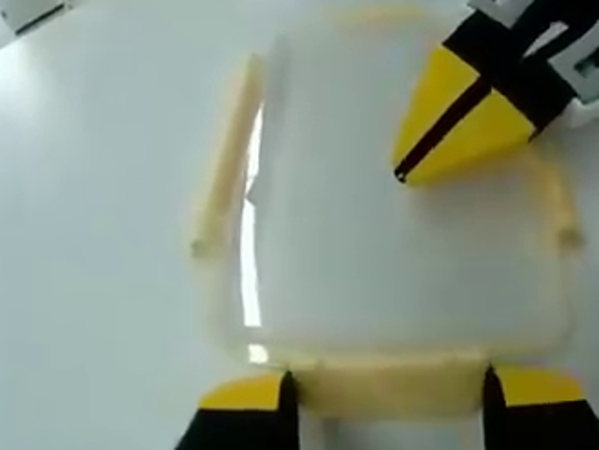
Input: What's the camera's distance to the spot at <456, 277>?
a. 0.134 m b. 0.078 m
Output: a.
Input: How far is the spot at <456, 277> away from the spot at <281, 101>?
a. 0.065 m b. 0.130 m
Output: b.
Input: The spot at <284, 130> is less than 0.092 m from camera, true?
a. No b. Yes
Output: a.
Input: Measure how far the spot at <284, 130> and the spot at <388, 30> are from each other.
a. 0.203 m b. 0.103 m
Output: b.
Input: How far is the spot at <572, 199> away from the spot at <505, 210>?
a. 0.004 m b. 0.008 m c. 0.017 m d. 0.034 m
Output: d.
Input: Estimate the distance between the camera and the spot at <505, 210>.
a. 0.142 m b. 0.273 m
Output: a.
Input: Out of the spot at <388, 30> and the spot at <572, 199>, which is closer in?
a. the spot at <572, 199> b. the spot at <388, 30>
Output: a.
Input: Find the distance between the spot at <392, 95> and the camera.
a. 0.188 m b. 0.104 m
Output: a.
